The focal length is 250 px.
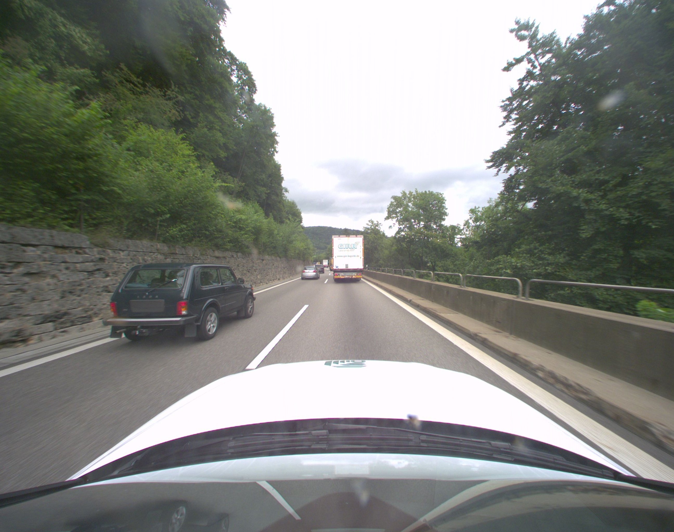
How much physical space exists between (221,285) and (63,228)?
4085mm

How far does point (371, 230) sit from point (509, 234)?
145ft

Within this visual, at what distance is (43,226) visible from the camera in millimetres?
5739

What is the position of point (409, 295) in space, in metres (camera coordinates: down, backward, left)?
(1.35, -11.23, -3.04)

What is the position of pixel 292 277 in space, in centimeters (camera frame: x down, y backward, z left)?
(158, -3081, 600)

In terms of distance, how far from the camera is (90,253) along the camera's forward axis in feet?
21.1

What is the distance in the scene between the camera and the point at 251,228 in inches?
641

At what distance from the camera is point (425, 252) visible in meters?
28.3

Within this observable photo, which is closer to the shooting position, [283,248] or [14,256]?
[14,256]

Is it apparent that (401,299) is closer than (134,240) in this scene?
No

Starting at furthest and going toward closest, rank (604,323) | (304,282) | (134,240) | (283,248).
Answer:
(283,248) → (304,282) → (134,240) → (604,323)

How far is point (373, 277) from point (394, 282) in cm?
901

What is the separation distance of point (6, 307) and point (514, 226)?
1847 centimetres

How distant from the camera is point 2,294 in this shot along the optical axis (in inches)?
179

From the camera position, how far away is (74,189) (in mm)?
6359

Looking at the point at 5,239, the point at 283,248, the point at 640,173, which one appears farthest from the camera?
the point at 283,248

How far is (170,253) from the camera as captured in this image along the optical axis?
942 centimetres

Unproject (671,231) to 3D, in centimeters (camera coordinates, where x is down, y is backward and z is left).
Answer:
(-122, -939, -1226)

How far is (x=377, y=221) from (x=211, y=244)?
43.9m

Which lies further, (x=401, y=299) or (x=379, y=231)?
(x=379, y=231)

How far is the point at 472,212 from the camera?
129 ft

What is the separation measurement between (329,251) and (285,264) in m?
10.8

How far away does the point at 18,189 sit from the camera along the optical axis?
5.34 metres
